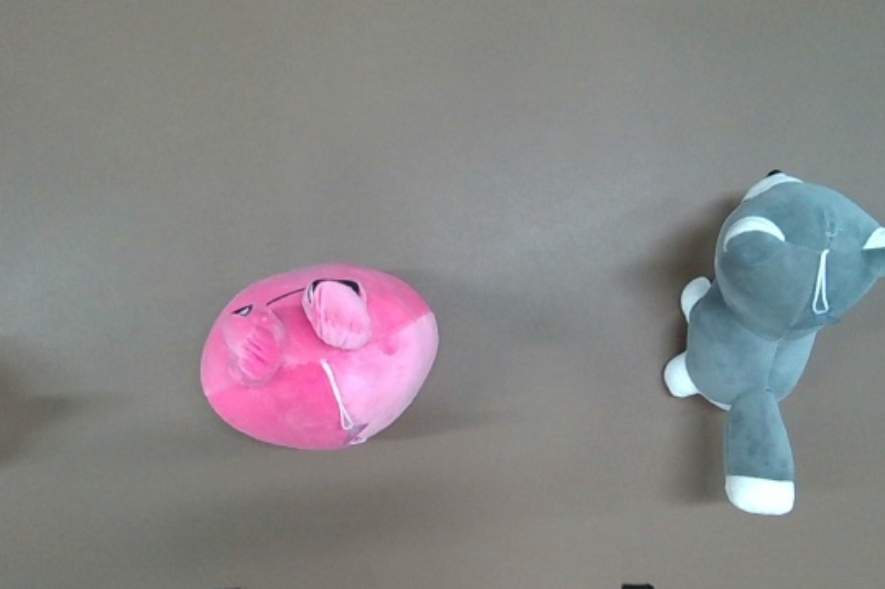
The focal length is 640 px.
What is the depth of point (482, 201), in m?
0.585
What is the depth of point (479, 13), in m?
0.570
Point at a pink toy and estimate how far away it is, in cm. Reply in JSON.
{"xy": [318, 357], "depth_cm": 44.1}
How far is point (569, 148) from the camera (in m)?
0.584
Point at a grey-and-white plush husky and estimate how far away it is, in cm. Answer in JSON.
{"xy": [782, 331], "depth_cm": 48.7}
